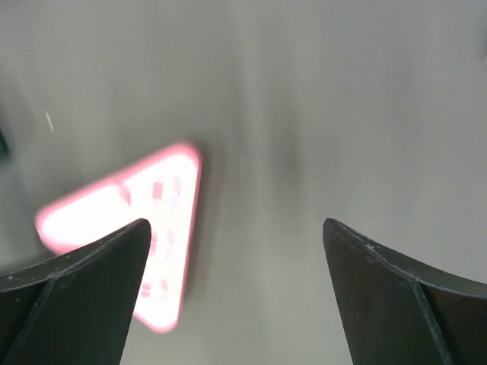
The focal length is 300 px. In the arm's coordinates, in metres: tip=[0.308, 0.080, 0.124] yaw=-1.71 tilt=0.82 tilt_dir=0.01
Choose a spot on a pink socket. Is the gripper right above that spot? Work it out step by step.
Pink socket: pixel (156, 190)
Going straight down, the gripper lands at: (257, 200)
Gap right in the picture ≈ -0.074 m
Gap up in the picture ≈ 0.010 m
Picture right, in the arm's axes = (cos(yaw), sin(yaw)) = (cos(-1.71), sin(-1.71)) = (-0.139, -0.990)
Picture up, in the arm's axes = (-sin(yaw), cos(yaw)) = (0.990, -0.139)
Move = gap right · picture right + gap up · picture up = -0.074 · (-0.139, -0.990) + 0.010 · (0.990, -0.139) = (0.020, 0.072) m
Target = tip + move = (0.308, 0.080) + (0.020, 0.072) = (0.328, 0.152) m
Length of the move = √(0.020² + 0.072²) = 0.075 m
Lined up (within 0.02 m)? 0.075 ≥ 0.02, so no
